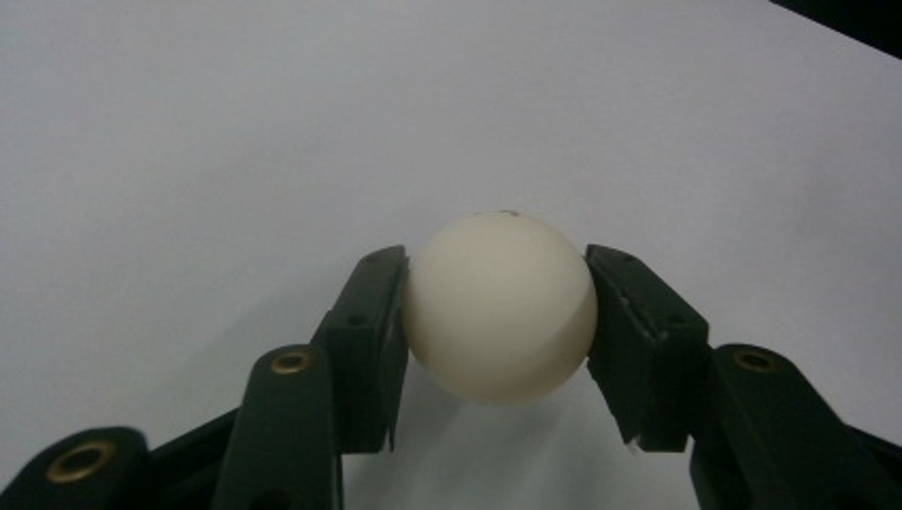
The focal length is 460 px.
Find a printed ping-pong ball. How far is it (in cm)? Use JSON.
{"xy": [498, 290], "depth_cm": 6.7}
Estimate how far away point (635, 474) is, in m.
0.117
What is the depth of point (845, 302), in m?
0.161
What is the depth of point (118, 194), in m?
0.138
